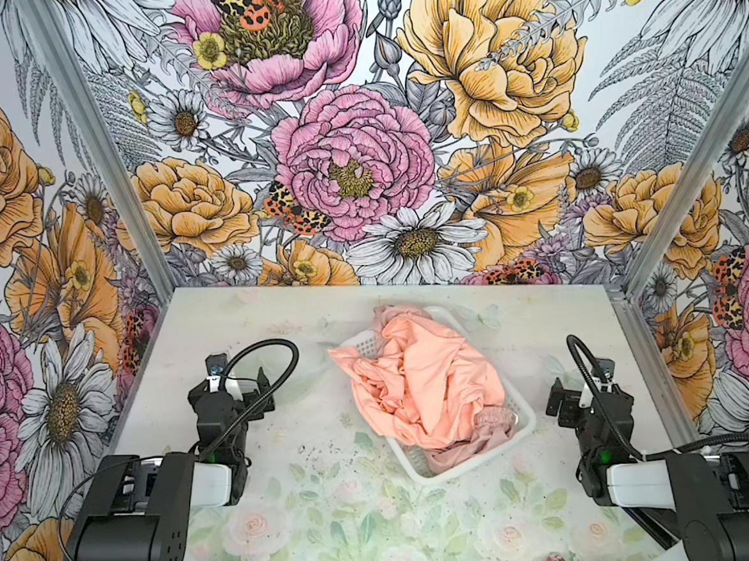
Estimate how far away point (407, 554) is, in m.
0.841
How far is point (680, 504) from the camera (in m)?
0.512
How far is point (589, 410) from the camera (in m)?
0.766
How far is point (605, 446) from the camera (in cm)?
73.9
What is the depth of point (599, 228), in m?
1.148
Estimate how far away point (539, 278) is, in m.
1.267
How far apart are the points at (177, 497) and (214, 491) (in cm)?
17.8
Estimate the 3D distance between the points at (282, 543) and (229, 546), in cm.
9.1
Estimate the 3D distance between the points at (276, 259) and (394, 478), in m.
0.616
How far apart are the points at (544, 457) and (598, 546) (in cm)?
17.7
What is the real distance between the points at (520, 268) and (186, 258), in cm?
84.0
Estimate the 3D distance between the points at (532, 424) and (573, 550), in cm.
22.2
